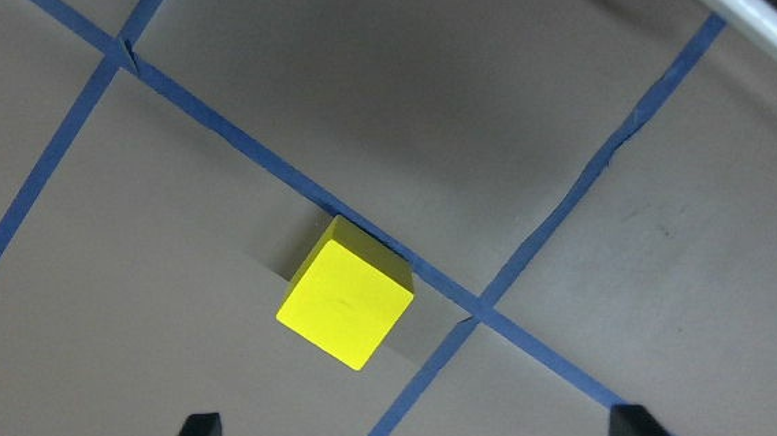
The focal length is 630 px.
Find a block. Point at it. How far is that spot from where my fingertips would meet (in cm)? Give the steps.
Where the fingertips would meet: pixel (411, 423), depth: about 16.0 cm
Block: pixel (350, 290), depth: about 30.2 cm
Ahead = object depth - fingertip depth = 30.2 - 16.0 = 14.2 cm
Right of the fingertips: about -1.8 cm
Down from the fingertips: about -1.3 cm
Distance = sqrt(ahead^2 + right^2 + down^2) = sqrt(14.2^2 + (-1.8)^2 + (-1.3)^2) = 14.4 cm
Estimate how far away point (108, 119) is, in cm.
34.1
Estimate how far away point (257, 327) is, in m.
0.361
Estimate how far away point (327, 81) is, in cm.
33.4
